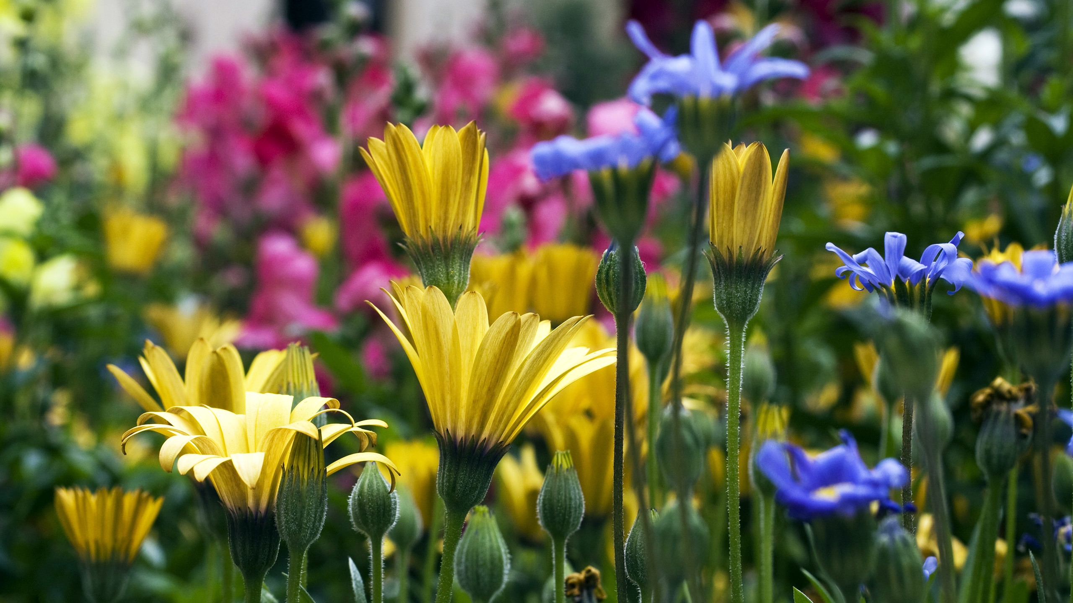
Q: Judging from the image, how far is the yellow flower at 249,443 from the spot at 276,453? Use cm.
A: 1.2 cm
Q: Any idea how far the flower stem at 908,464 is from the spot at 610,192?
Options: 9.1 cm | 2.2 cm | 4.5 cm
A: 9.1 cm
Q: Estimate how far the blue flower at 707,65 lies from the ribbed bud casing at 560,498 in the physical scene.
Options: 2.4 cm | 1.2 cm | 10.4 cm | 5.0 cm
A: 10.4 cm
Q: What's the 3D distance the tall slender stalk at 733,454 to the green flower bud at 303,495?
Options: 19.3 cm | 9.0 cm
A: 9.0 cm
